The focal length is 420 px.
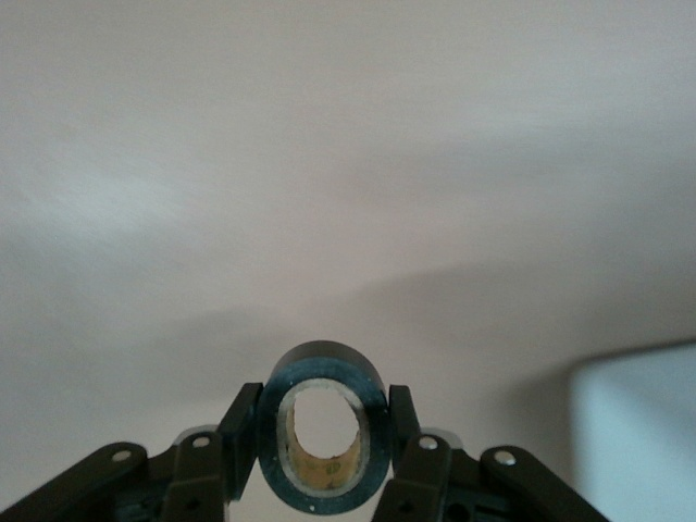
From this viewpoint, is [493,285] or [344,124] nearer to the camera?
[344,124]

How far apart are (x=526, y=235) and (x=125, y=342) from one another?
25.2cm

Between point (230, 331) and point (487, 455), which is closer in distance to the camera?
point (487, 455)

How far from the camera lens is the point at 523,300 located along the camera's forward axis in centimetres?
26.5

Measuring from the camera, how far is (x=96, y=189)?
237 mm

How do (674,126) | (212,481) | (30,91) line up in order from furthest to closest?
(674,126) > (30,91) > (212,481)

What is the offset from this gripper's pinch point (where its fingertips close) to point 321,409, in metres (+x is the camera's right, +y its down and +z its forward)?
(-0.009, 0.029, 0.103)

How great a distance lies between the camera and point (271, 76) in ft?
0.763

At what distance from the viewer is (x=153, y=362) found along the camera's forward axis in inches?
10.02

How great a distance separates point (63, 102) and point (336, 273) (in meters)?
0.178

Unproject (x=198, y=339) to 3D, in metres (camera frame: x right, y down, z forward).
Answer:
(-0.093, 0.045, 0.254)

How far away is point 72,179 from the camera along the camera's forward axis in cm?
23.5

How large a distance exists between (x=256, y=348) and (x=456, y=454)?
0.536ft

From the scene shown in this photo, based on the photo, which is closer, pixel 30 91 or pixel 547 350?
pixel 30 91

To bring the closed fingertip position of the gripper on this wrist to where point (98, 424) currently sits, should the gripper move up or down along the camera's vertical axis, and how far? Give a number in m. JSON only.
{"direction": "down", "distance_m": 0.036}

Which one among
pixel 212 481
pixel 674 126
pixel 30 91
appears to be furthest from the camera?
pixel 674 126

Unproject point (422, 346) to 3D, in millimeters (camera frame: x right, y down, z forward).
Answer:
(45, 51, 265)

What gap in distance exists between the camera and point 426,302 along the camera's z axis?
0.856 ft

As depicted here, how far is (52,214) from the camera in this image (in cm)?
23.7

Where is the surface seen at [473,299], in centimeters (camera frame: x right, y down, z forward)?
(7.6, 2.1, 26.3)

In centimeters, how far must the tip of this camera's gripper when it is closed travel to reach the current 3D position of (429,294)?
12.1

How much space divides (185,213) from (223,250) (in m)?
0.030

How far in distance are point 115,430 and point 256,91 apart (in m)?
0.221

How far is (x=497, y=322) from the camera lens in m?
0.266

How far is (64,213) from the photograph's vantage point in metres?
0.238

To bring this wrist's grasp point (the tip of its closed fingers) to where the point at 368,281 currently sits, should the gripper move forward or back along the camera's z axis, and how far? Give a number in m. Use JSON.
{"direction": "forward", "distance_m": 0.091}

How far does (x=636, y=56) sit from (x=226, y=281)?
0.275 metres
